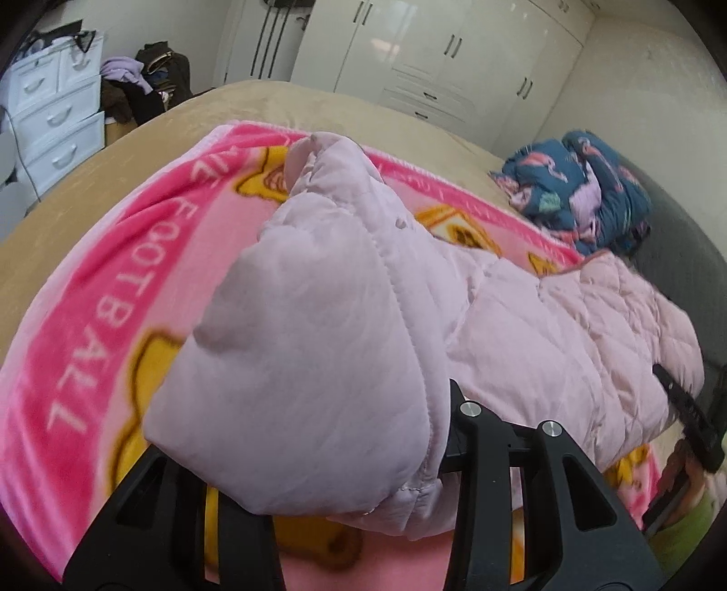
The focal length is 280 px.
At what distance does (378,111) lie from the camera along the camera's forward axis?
1.168m

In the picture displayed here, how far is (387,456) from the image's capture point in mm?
58

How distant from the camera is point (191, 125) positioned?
0.492 m

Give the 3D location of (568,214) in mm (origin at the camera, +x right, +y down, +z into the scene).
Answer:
(706, -257, 748)

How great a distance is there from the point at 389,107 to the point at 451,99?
577mm

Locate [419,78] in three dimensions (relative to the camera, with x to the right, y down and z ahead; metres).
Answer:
(0.484, -1.812, 1.867)

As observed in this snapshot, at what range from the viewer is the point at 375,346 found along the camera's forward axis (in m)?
0.064

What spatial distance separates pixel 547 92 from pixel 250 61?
10.017 feet

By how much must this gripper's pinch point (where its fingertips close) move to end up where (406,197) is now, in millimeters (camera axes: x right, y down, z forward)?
(83, -210, 380)

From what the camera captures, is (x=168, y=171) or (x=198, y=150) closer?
(x=168, y=171)

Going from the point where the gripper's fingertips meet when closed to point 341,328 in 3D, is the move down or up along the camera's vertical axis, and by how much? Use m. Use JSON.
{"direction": "up", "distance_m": 0.026}

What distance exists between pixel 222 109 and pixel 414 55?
1981 millimetres

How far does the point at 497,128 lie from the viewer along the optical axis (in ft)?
7.107

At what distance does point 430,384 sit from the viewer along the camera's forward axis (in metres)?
0.070

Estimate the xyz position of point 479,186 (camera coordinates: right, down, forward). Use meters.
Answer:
(0.389, -0.345, 0.836)

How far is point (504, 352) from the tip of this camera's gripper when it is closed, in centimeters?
6.8

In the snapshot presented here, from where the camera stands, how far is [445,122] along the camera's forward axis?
217.1 cm

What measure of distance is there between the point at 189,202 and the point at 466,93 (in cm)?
259.3

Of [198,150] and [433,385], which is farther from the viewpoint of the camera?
[198,150]

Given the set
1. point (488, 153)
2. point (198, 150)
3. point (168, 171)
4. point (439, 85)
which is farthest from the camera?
point (439, 85)

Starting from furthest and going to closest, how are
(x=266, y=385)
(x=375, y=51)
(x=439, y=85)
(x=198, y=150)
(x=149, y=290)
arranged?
(x=439, y=85) > (x=375, y=51) > (x=198, y=150) > (x=149, y=290) > (x=266, y=385)

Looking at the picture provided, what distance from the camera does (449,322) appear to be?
12.4 cm

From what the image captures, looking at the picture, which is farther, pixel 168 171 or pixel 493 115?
pixel 493 115

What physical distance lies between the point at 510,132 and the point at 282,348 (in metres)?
3.029

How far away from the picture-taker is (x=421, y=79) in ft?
6.142

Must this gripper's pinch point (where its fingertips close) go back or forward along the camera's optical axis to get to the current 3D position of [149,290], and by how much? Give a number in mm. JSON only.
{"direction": "forward", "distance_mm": 83}

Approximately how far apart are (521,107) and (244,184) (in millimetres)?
2824
